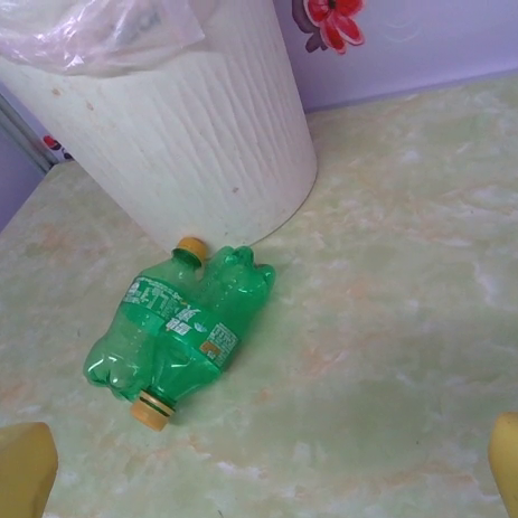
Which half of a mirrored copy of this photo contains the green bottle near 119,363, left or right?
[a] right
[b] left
a
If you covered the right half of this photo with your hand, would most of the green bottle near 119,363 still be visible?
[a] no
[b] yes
b
